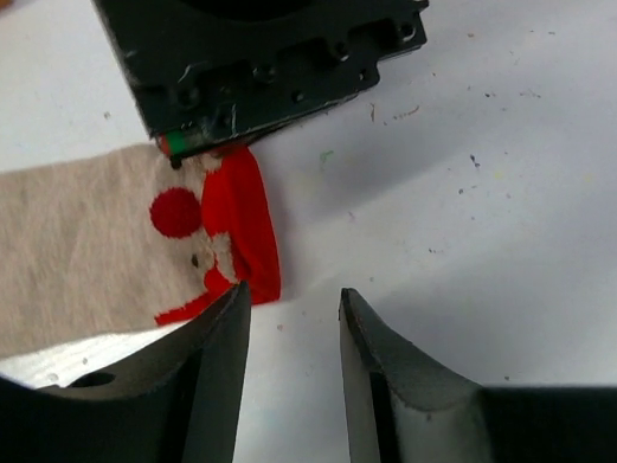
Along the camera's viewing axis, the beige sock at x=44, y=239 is twenty-one centimetres out.
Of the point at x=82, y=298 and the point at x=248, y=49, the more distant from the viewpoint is the point at x=82, y=298.
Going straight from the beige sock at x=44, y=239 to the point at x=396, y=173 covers sixteen centimetres.
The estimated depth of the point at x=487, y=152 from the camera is twenty-one centimetres.
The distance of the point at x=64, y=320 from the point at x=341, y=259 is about twelve centimetres.
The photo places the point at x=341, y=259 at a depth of twenty-one centimetres.
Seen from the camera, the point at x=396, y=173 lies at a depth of twenty-one centimetres.
